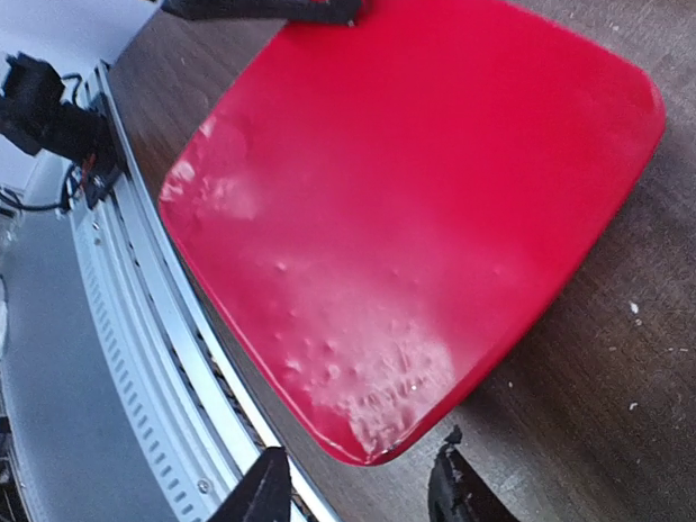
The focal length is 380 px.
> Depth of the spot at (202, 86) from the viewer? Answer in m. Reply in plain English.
Roughly 0.308 m from the viewpoint.
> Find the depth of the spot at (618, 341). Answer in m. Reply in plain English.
It's about 0.140 m away.
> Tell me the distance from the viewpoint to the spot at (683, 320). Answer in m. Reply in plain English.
That's 0.127 m.
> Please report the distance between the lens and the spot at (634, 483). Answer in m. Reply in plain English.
The depth is 0.121 m.
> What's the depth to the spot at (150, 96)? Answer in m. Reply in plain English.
The spot at (150, 96) sits about 0.353 m away.
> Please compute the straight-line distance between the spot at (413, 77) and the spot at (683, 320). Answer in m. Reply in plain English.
roughly 0.163 m
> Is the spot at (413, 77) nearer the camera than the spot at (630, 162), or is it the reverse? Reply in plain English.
That's the spot at (630, 162).
